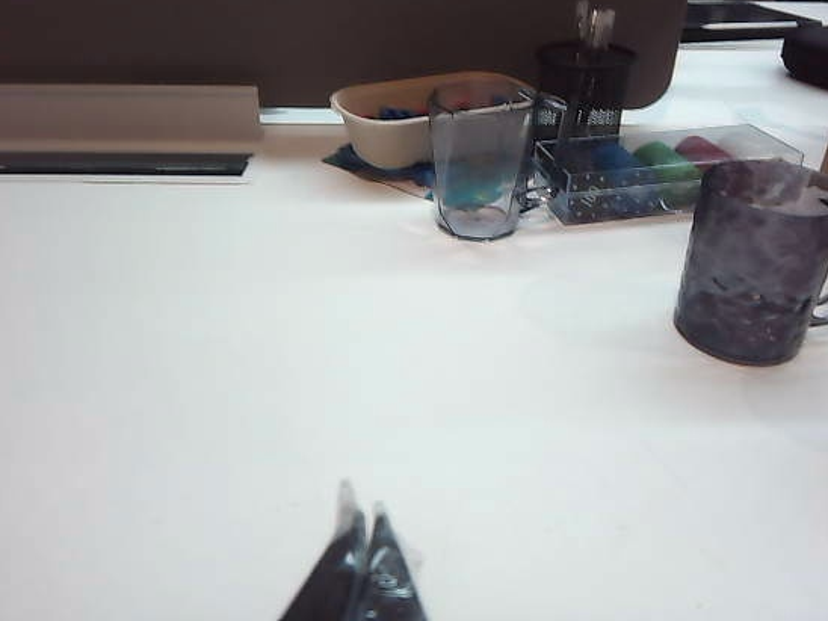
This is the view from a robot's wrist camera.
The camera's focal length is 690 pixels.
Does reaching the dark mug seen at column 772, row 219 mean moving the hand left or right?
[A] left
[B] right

[B]

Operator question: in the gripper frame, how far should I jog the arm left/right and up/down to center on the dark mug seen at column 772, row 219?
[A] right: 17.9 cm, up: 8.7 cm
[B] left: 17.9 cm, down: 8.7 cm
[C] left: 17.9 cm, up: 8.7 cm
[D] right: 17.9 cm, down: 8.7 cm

[D]

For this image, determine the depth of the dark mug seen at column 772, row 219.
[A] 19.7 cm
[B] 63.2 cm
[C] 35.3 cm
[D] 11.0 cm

[C]

